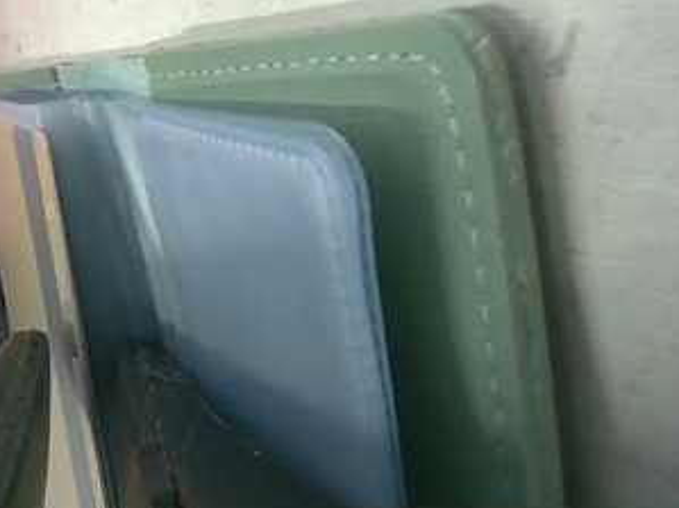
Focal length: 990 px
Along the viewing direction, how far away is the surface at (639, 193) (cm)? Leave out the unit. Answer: 7.1
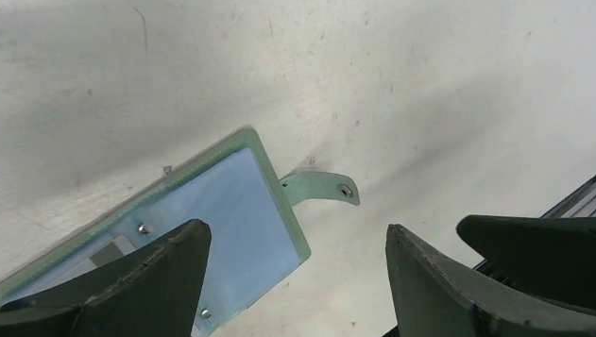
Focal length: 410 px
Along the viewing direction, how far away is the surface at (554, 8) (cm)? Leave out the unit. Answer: 38.9
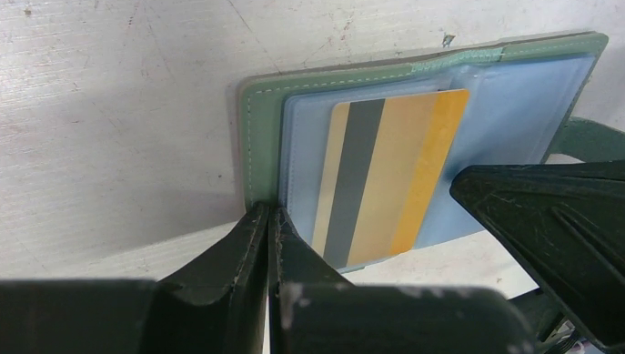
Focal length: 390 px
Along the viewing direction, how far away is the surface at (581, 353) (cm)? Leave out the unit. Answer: 43.8
